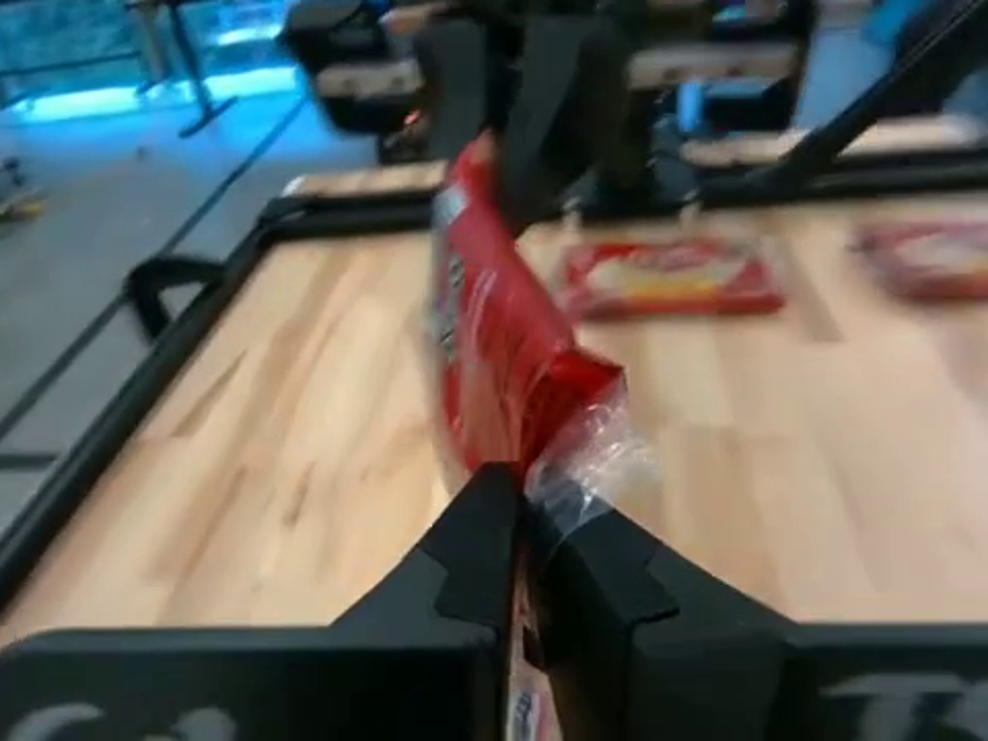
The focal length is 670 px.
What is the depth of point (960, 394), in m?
0.41
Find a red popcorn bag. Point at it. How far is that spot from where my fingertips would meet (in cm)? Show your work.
Where the fingertips would meet: pixel (517, 492), depth ~ 11.0 cm
Red popcorn bag: pixel (698, 274), depth ~ 52.8 cm
Forward = object depth - fingertip depth = 52.8 - 11.0 = 41.8 cm
Right of the fingertips ~ 18.3 cm
Down from the fingertips ~ -9.9 cm
Distance = sqrt(forward**2 + right**2 + down**2) = sqrt(41.8**2 + 18.3**2 + (-9.9)**2) = 46.7 cm
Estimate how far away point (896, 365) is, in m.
0.43
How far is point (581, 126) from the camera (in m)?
0.21
